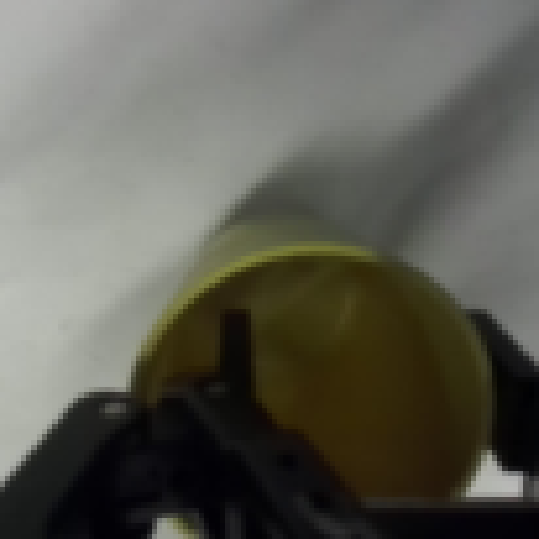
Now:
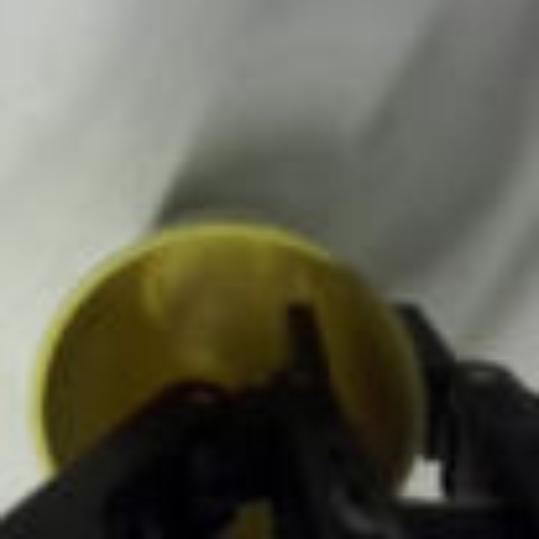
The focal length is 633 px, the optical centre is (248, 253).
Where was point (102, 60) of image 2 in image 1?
[15, 135]
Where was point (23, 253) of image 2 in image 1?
out of view
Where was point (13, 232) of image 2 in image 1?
out of view
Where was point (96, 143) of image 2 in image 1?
out of view
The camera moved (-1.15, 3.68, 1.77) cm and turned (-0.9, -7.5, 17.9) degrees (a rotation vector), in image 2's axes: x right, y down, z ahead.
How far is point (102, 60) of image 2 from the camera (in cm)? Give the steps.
In image 1: (15, 135)
Lens distortion: small
Corrected for the turn = (15, 135) rotated by (0.9, 7.5, -17.9) degrees = (79, 192)
Parallax in y = 192 - 60 = 132 px
Pixels from centre = 192 - 253 = -61 px
Depth = (focal length * move down - pixels from centre * move ahead) / parallax = (633 * 3.68 - (-61) * 1.77) / 132 = (2329.44 - (-107.97)) / 132 = 2437.41 / 132 = 18.5 cm
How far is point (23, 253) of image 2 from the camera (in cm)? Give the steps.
In image 1: out of view, so can't triangulate
Depth ≈ 19.9 cm
